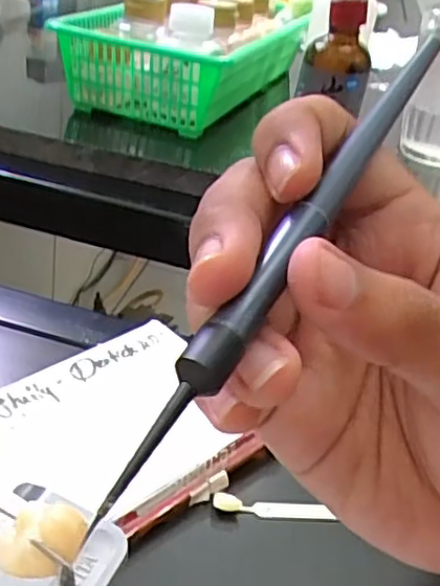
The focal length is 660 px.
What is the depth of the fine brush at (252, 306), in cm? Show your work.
Opposite edges: (400, 73), (105, 514)
Real size across the view ~ 10.7 cm
Size in the image = sqrt((400 - 105)**2 + (514 - 73)**2) = 531 px
Distance from the camera = focal length * real size / size in the image = 660 * 10.7 / 531 = 13.3 cm
